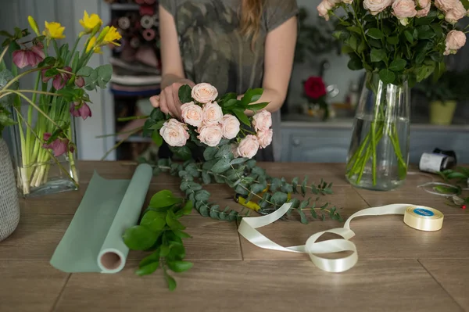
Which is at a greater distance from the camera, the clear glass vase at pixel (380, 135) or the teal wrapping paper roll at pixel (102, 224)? The clear glass vase.
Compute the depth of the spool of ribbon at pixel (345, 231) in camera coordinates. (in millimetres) Roughly 1228 millimetres.
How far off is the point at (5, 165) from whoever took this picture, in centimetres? Roughly 116.4 centimetres.
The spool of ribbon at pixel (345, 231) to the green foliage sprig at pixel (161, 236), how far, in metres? Roughly 0.343 metres.
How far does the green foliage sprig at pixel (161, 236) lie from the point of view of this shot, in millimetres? Roughly 1166 millimetres.
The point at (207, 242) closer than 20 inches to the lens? No.
